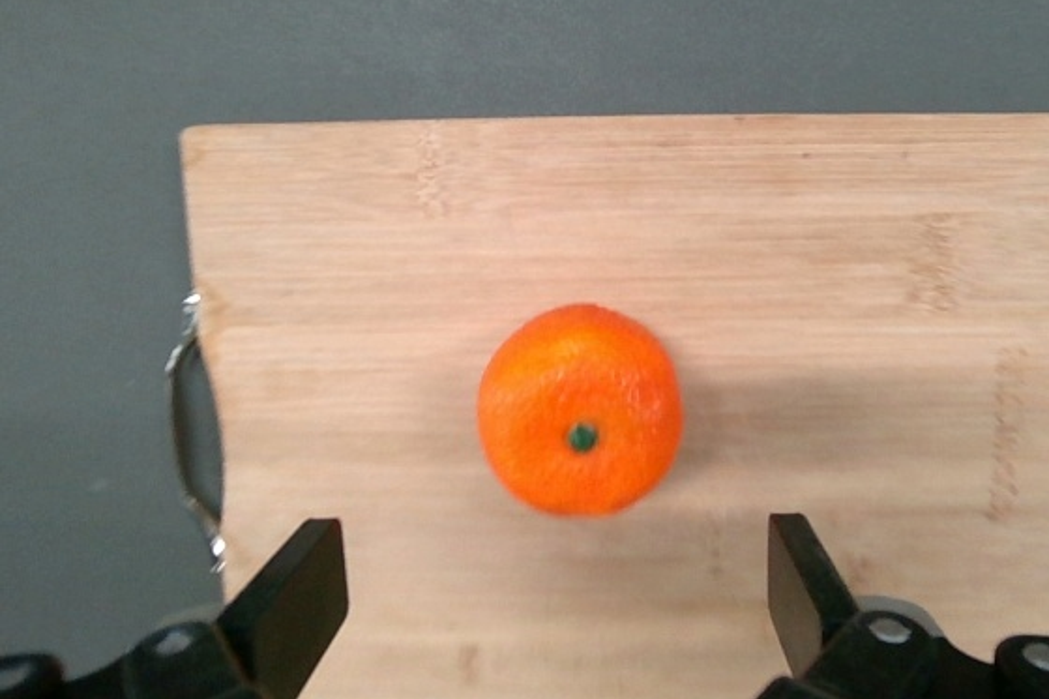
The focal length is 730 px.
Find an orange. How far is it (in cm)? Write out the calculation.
Position in the image: (583, 407)
Edge pixels: (579, 304), (579, 516)
Apparent size = 516 − 304 = 212 px
Actual size ≈ 6.8 cm
Depth = focal length × actual size ÷ apparent size = 730 × 6.8 ÷ 212 = 23.4 cm
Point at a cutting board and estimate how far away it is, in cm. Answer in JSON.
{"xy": [900, 319], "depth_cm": 26.6}
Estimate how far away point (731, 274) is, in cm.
26.5
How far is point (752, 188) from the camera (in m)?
0.260
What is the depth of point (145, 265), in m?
0.281
